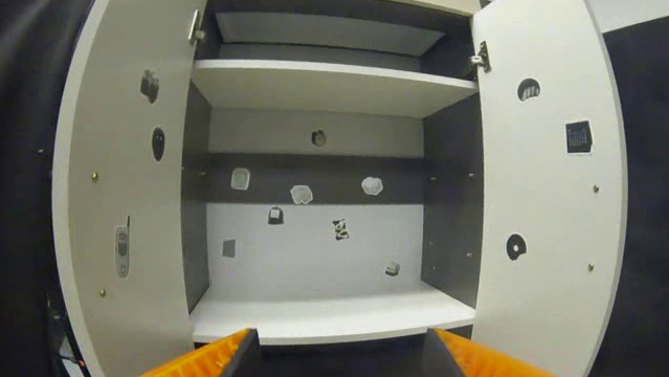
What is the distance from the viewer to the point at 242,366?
0.12 m

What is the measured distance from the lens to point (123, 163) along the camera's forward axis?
0.783 feet

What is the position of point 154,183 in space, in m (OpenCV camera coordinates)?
(-0.191, -0.005, 0.318)

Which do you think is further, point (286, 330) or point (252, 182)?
point (252, 182)

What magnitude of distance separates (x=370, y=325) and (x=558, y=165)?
37.9cm

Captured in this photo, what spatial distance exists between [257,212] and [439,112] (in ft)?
1.48

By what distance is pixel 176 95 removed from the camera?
1.211ft

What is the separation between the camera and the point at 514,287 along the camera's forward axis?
40.2 cm

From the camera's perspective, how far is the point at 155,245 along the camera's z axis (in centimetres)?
31.5

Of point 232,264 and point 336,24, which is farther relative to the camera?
point 232,264

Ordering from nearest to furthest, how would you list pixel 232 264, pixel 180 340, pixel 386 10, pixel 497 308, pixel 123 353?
pixel 123 353, pixel 180 340, pixel 497 308, pixel 386 10, pixel 232 264

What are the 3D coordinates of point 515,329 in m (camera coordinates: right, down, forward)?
(0.256, 0.229, 0.387)

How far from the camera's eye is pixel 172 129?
1.204 feet

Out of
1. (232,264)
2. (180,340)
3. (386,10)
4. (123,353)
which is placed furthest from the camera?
(232,264)

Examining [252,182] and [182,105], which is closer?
[182,105]

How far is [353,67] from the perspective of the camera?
48.0cm

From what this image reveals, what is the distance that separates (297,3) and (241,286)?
640 millimetres

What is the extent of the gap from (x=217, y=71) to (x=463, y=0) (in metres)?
0.43

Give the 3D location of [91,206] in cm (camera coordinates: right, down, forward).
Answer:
(-16.8, 1.5, 18.7)

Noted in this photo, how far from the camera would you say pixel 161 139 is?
1.097 ft

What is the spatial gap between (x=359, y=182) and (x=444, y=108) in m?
0.26

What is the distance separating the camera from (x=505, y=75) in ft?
1.40

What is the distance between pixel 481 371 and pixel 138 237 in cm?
29.6
